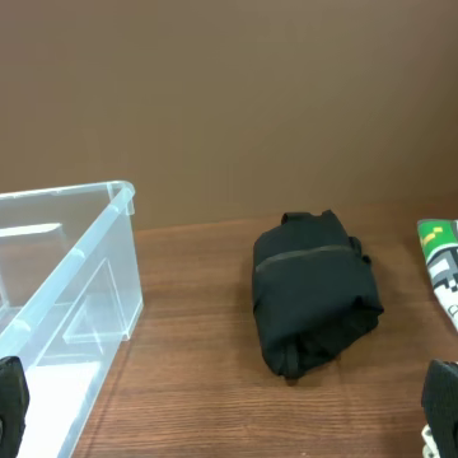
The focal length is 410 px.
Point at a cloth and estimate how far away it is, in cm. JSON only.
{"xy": [317, 303], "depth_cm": 32.0}
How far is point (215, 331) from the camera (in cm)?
40.2
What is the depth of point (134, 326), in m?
0.42
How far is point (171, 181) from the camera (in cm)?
61.4
